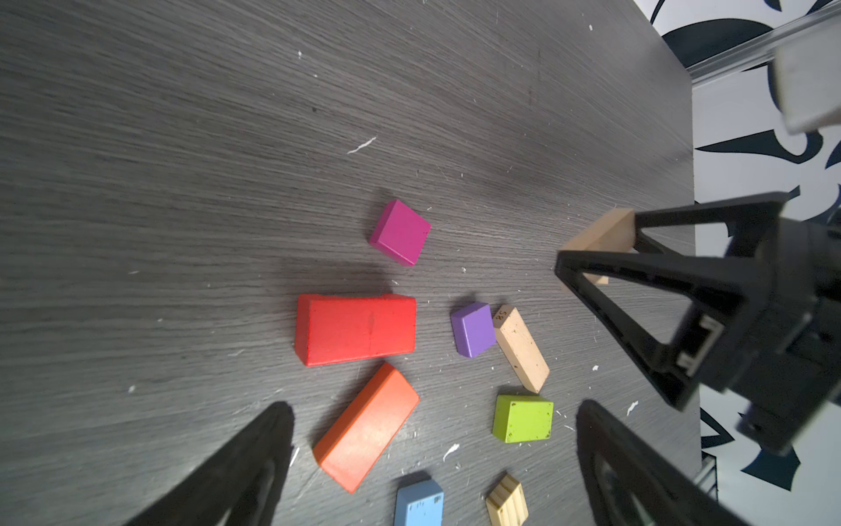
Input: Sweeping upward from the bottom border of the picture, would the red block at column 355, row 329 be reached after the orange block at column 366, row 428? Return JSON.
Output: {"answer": "yes"}
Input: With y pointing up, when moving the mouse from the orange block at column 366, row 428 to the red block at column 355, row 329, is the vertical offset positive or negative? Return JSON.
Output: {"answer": "positive"}
